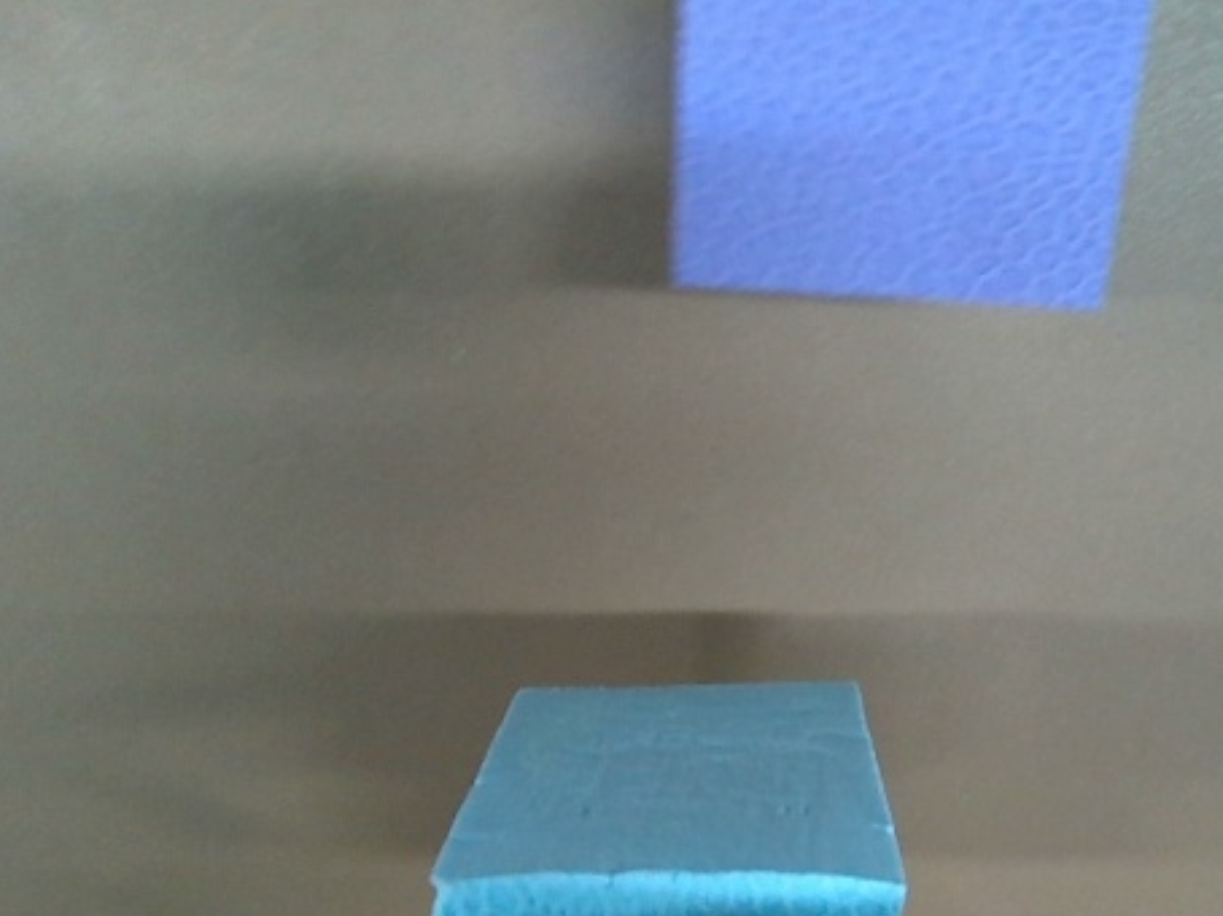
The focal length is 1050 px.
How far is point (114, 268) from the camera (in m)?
0.19
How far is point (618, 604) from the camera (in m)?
0.21
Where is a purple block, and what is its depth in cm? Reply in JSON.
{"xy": [919, 95], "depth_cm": 12.4}
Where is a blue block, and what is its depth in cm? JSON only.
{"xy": [672, 863], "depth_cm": 12.8}
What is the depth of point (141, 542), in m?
0.21
